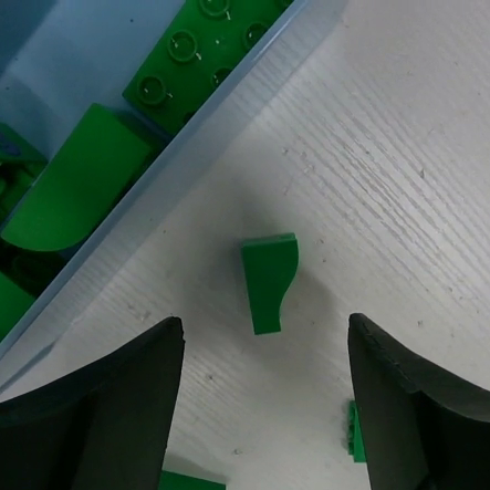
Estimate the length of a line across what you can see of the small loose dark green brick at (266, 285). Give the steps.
True size: about 1.6 cm
Endpoints: (247, 288), (293, 281)
Apparent size = sqrt((293 - 247)^2 + (288 - 281)^2) = 47 px
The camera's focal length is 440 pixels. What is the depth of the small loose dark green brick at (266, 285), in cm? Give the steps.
Depth = focal length * true size / apparent size = 440 * 1.6 / 47 = 15.0 cm
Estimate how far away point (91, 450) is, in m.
0.077
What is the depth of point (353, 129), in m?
0.152
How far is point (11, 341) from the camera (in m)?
0.093
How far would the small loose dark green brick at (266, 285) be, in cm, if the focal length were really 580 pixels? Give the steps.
Depth = focal length * true size / apparent size = 580 * 1.6 / 47 = 19.7 cm
